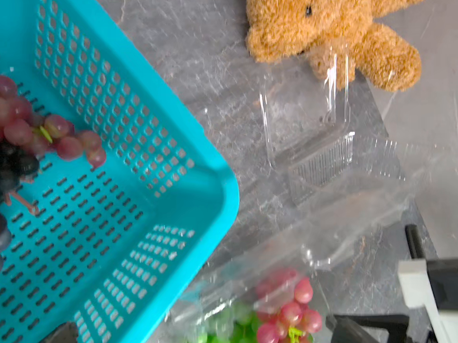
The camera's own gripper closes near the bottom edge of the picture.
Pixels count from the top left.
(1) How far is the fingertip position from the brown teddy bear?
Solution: That's about 38.9 centimetres.
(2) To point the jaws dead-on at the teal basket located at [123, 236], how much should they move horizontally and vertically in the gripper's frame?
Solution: Move 8.3 centimetres left and 6.7 centimetres down.
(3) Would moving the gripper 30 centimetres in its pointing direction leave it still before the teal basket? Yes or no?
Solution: No
